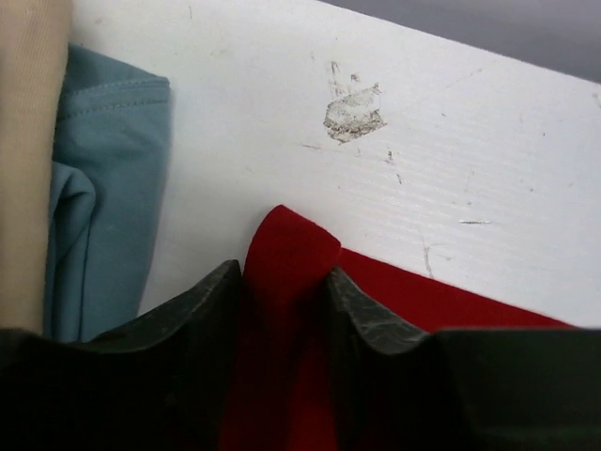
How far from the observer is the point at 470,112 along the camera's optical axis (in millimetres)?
167

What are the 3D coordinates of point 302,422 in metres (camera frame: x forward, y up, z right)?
(0.138, -0.073, 0.004)

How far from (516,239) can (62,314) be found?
7.31 inches

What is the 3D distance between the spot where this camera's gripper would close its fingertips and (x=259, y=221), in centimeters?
2.4

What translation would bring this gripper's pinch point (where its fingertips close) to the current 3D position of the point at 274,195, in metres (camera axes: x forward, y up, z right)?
(0.011, 0.031, -0.003)

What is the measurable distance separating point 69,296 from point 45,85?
0.075 metres

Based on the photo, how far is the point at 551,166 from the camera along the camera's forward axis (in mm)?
163

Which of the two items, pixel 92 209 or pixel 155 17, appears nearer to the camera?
pixel 92 209

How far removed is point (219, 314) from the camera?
9.1 centimetres

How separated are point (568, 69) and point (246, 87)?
0.152 meters

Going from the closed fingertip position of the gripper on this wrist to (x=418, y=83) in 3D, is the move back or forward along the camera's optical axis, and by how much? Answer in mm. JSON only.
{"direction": "forward", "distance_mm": 19}

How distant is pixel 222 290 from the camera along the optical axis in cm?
10.7

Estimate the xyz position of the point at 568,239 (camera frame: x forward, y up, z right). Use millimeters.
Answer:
(157, -4, 119)

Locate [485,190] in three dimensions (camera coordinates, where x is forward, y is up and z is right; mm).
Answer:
(161, 17, 84)

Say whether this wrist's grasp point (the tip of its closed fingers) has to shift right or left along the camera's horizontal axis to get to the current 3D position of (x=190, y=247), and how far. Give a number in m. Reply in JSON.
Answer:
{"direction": "left", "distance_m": 0.038}

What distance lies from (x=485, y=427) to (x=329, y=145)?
145 millimetres

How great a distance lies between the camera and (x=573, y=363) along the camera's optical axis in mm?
33

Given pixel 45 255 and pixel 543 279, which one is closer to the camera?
pixel 45 255

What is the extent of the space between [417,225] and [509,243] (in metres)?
0.040

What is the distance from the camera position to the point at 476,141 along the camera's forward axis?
0.539 ft

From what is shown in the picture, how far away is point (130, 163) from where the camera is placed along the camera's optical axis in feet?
0.485

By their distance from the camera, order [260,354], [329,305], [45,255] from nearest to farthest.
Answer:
[329,305]
[45,255]
[260,354]

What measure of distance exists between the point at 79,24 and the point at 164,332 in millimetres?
169

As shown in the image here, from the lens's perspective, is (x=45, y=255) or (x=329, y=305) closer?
(x=329, y=305)

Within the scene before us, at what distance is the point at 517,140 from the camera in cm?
16.5

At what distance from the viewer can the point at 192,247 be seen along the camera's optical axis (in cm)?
15.6

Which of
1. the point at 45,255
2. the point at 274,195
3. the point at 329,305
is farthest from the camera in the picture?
the point at 274,195
